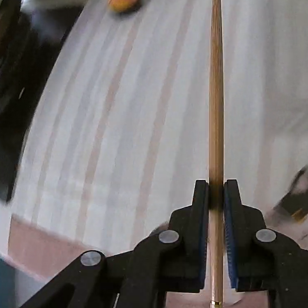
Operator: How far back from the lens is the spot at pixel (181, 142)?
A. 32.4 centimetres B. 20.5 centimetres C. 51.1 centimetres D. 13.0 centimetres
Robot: A
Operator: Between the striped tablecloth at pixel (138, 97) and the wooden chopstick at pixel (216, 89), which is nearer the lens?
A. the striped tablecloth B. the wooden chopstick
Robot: B
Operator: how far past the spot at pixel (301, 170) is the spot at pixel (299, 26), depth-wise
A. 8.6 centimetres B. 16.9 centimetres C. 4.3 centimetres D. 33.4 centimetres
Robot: C
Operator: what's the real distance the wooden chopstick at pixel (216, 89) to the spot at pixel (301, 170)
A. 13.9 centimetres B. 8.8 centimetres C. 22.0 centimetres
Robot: C
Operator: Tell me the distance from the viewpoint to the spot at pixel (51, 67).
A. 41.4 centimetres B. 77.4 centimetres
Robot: A
